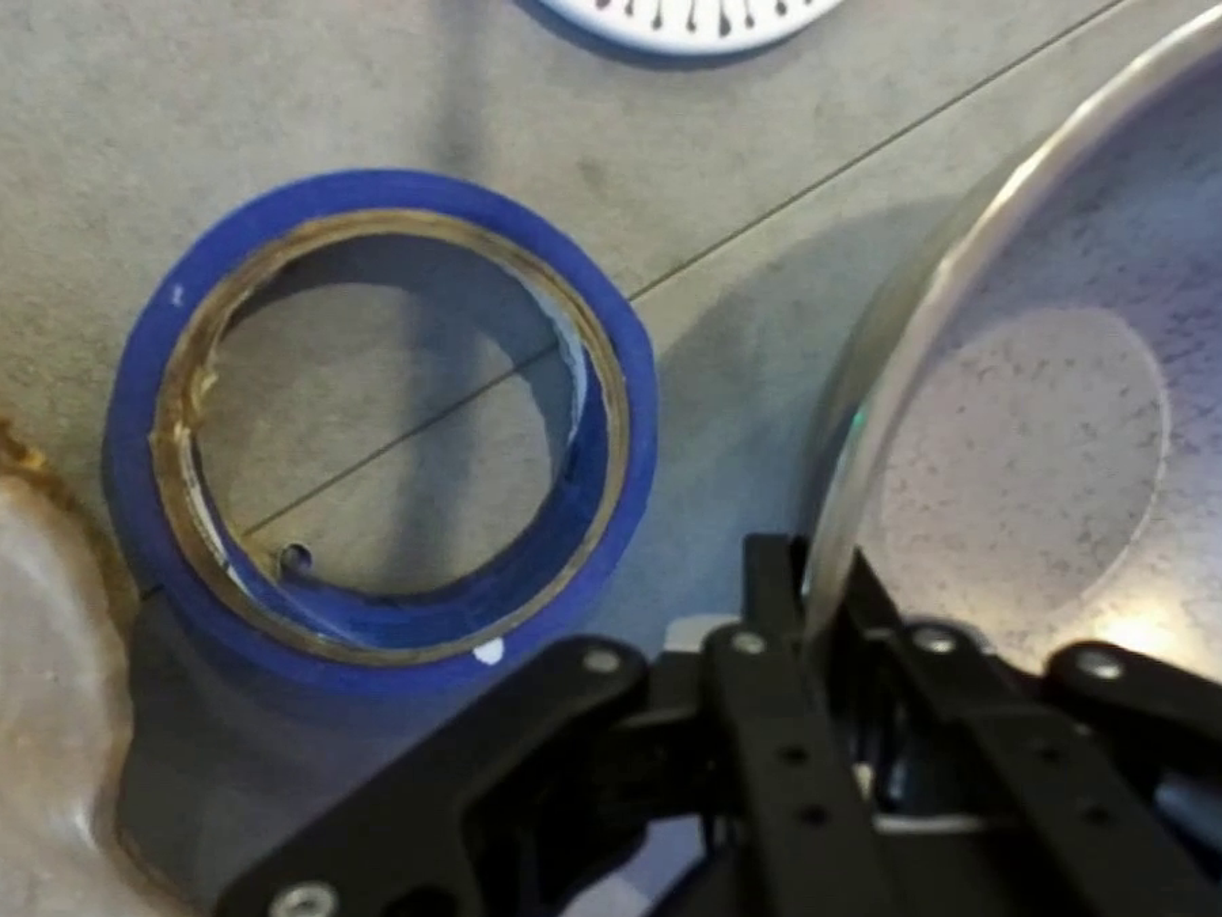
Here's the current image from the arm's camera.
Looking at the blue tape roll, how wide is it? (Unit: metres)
0.096 metres
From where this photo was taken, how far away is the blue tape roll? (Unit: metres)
0.186 metres
